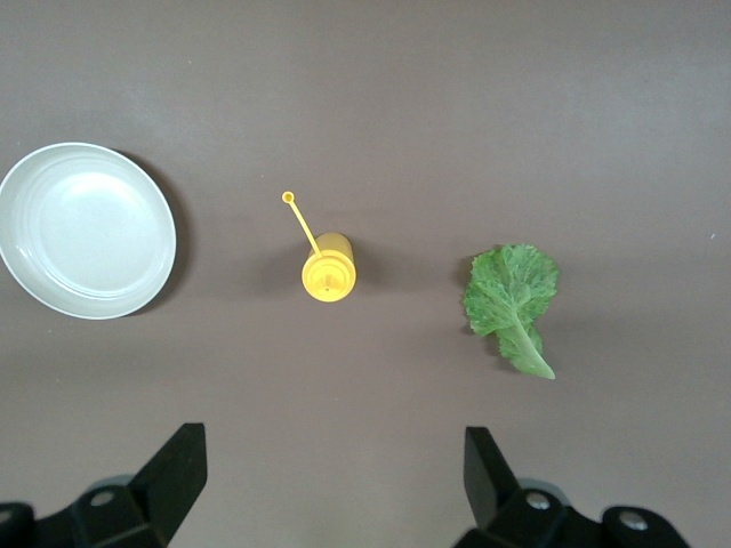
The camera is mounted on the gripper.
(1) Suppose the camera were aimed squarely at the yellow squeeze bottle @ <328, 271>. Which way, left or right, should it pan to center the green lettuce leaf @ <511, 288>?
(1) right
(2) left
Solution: (1)
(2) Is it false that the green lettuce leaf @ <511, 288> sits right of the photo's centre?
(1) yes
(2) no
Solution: (2)
